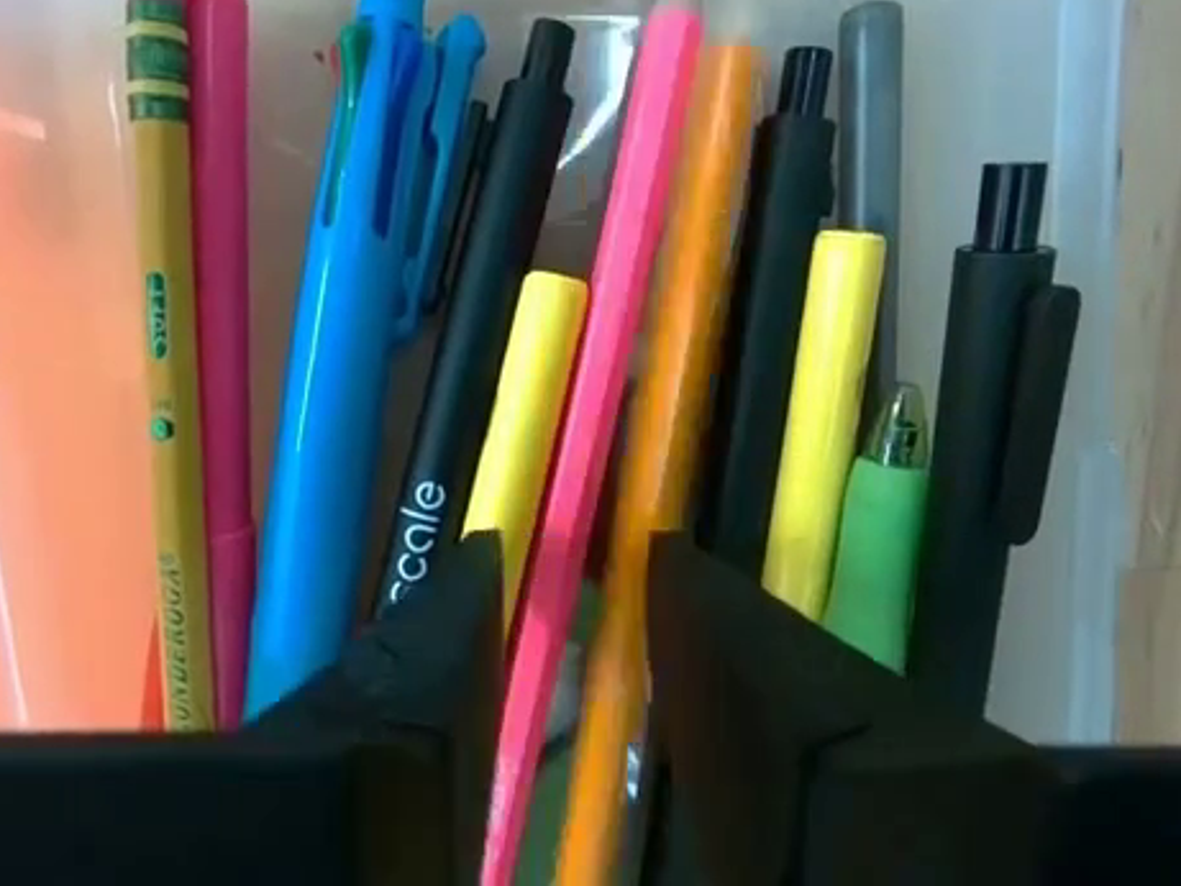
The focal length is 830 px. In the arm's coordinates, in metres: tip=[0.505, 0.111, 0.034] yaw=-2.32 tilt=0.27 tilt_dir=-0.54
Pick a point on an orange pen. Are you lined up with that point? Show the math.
Orange pen: at (680, 323)
Going straight down, the gripper lands at: (587, 576)
Offset right in the picture ~ 0.013 m
Offset up in the picture ~ 0.034 m
Picture right, in the arm's axes = (cos(yaw), sin(yaw)) = (cos(-2.32), sin(-2.32)) = (-0.681, -0.732)
Picture up, in the arm's axes = (-sin(yaw), cos(yaw)) = (0.732, -0.681)
Move = offset right * picture right + offset up * picture up = 0.013 * (-0.681, -0.732) + 0.034 * (0.732, -0.681) = (0.016, -0.033) m
New position = tip + move = (0.505, 0.111) + (0.016, -0.033) = (0.521, 0.078) m
Distance to move = sqrt(0.016**2 + (-0.033)**2) = 0.037 m
Lined up (within 0.02 m)? 0.037 >= 0.02, so no
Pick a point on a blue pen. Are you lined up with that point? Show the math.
Blue pen: at (336, 349)
Going straight down, the gripper lands at: (587, 576)
Offset right in the picture ~ -0.032 m
Offset up in the picture ~ 0.030 m
Picture right, in the arm's axes = (cos(yaw), sin(yaw)) = (cos(-2.32), sin(-2.32)) = (-0.681, -0.732)
Picture up, in the arm's axes = (-sin(yaw), cos(yaw)) = (0.732, -0.681)
Move = offset right * picture right + offset up * picture up = -0.032 * (-0.681, -0.732) + 0.030 * (0.732, -0.681) = (0.044, 0.003) m
New position = tip + move = (0.505, 0.111) + (0.044, 0.003) = (0.549, 0.114) m
Distance to move = sqrt(0.044**2 + 0.003**2) = 0.044 m
Lined up (within 0.02 m)? 0.044 >= 0.02, so no
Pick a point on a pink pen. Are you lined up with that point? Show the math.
Pink pen: at (587, 403)
Going straight down, the gripper lands at: (587, 576)
Offset right in the picture ~ 0.000 m
Offset up in the picture ~ 0.023 m
Picture right, in the arm's axes = (cos(yaw), sin(yaw)) = (cos(-2.32), sin(-2.32)) = (-0.681, -0.732)
Picture up, in the arm's axes = (-sin(yaw), cos(yaw)) = (0.732, -0.681)
Move = offset right * picture right + offset up * picture up = 0.000 * (-0.681, -0.732) + 0.023 * (0.732, -0.681) = (0.017, -0.016) m
New position = tip + move = (0.505, 0.111) + (0.017, -0.016) = (0.522, 0.095) m
Distance to move = sqrt(0.017**2 + (-0.016)**2) = 0.023 m
Lined up (within 0.02 m)? 0.023 >= 0.02, so no
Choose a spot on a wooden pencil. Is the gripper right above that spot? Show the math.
Wooden pencil: at (160, 349)
Going straight down, the gripper lands at: (587, 576)
Offset right in the picture ~ -0.057 m
Offset up in the picture ~ 0.030 m
Picture right, in the arm's axes = (cos(yaw), sin(yaw)) = (cos(-2.32), sin(-2.32)) = (-0.681, -0.732)
Picture up, in the arm's axes = (-sin(yaw), cos(yaw)) = (0.732, -0.681)
Move = offset right * picture right + offset up * picture up = -0.057 * (-0.681, -0.732) + 0.030 * (0.732, -0.681) = (0.061, 0.021) m
New position = tip + move = (0.505, 0.111) + (0.061, 0.021) = (0.566, 0.132) m
Distance to move = sqrt(0.061**2 + 0.021**2) = 0.065 m
Lined up (within 0.02 m)? 0.065 >= 0.02, so no
